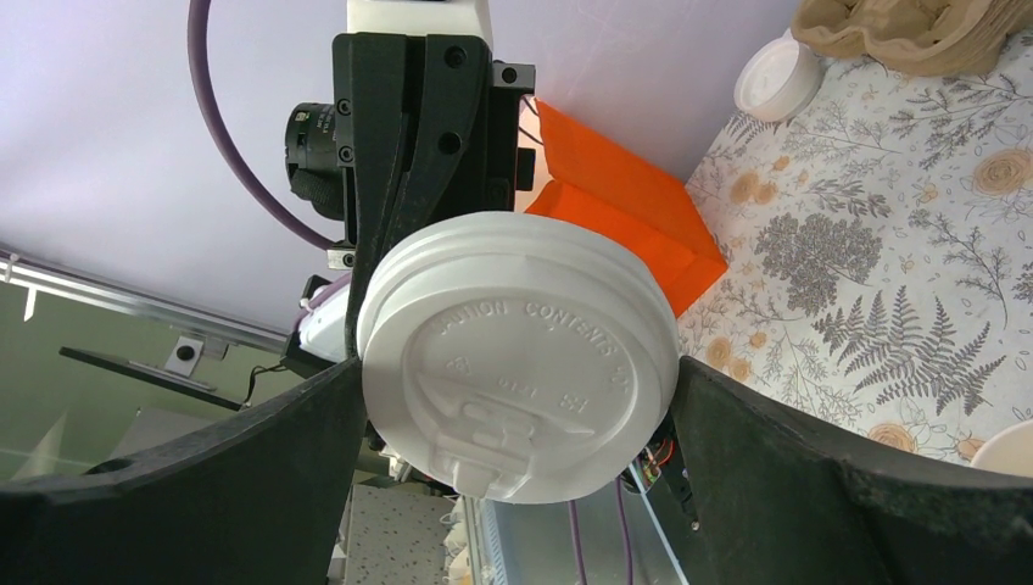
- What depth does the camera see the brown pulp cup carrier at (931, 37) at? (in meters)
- 0.449 meters
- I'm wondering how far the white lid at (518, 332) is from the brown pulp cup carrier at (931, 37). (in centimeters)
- 53.5 centimeters
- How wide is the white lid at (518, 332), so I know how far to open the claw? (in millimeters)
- 80 millimeters
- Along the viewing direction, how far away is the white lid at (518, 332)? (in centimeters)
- 12.2 centimeters
